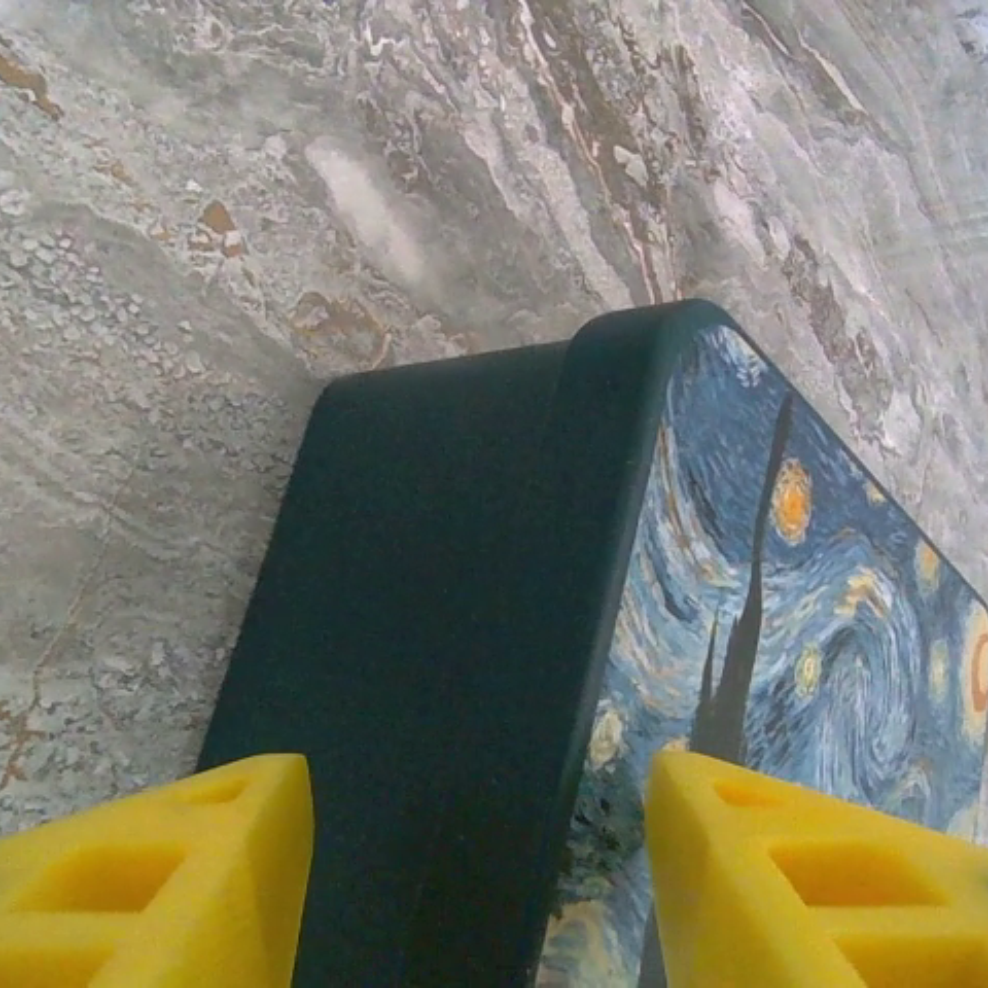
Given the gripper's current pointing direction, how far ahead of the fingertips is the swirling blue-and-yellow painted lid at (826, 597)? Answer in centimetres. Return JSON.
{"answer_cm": 3.9}
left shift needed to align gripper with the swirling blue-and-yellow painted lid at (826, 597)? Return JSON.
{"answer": false}
